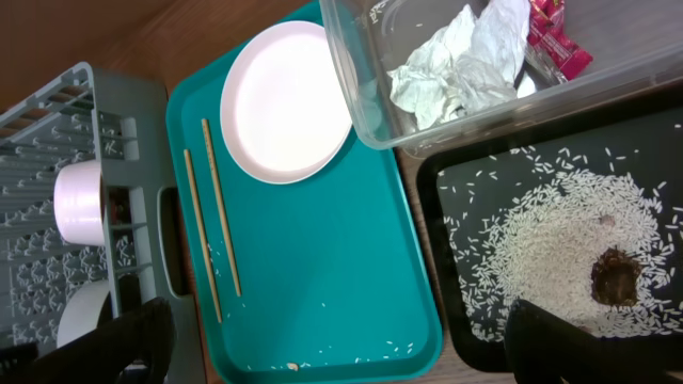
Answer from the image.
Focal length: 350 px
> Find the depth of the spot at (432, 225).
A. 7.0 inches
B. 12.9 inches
B.
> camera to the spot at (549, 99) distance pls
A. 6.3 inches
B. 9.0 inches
B.
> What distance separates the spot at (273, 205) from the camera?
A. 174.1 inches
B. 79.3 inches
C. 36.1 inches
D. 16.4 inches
D.
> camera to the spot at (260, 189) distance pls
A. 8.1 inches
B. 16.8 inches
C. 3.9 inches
B.
